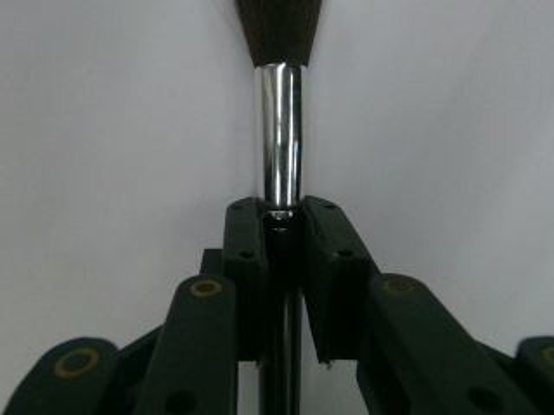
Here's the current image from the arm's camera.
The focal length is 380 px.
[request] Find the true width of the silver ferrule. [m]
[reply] about 0.01 metres
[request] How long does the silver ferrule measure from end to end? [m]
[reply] about 0.03 metres
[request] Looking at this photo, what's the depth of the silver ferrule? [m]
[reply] about 0.08 metres
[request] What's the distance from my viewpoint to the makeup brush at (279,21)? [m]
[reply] about 0.08 metres
